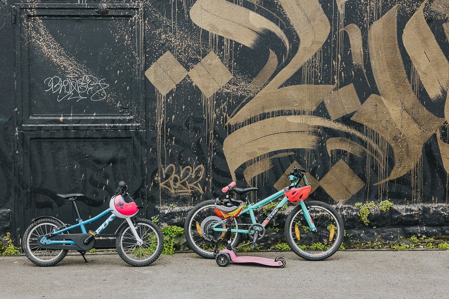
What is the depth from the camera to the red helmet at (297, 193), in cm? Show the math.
Edges: (284, 193), (310, 190)
True span across the line of sight ≈ 33.6 cm
Apparent span = √((310 − 284)² + (193 − 190)²) = 26 px
Focal length ≈ 480 px
Distance = focal length × true span ÷ apparent span = 480 × 33.6 ÷ 26 = 620.3 cm
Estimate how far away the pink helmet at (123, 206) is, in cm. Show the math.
Edges: (109, 206), (137, 206)
True span across the line of sight ≈ 34.2 cm
Apparent span = 137 − 109 = 28 px
Distance = focal length × true span ÷ apparent span = 480 × 34.2 ÷ 28 = 586.3 cm
